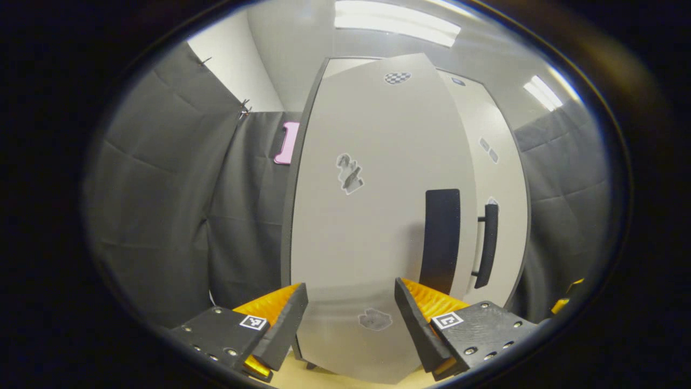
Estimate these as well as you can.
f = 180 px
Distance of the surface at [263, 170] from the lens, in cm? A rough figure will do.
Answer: 94
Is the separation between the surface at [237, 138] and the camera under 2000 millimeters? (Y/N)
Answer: Y.
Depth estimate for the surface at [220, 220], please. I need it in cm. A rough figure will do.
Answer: 78
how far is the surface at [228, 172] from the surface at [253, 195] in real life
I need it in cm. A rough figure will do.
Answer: 25
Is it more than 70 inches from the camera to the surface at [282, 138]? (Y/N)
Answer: N.
